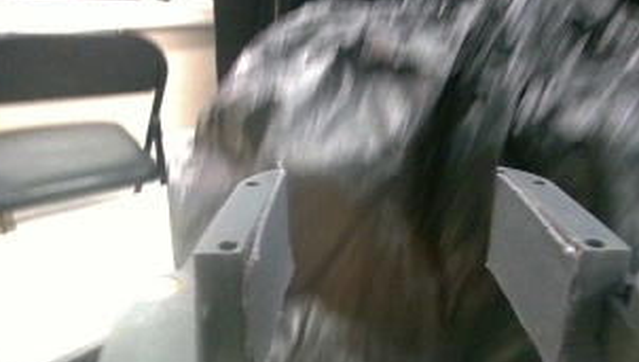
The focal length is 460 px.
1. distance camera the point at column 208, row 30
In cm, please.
185.7 cm
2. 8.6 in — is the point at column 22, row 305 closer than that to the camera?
no
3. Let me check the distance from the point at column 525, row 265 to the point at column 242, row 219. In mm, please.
55 mm
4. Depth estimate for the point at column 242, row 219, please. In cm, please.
8.5 cm
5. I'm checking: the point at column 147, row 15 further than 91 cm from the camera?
yes
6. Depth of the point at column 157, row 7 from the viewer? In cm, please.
169.8 cm
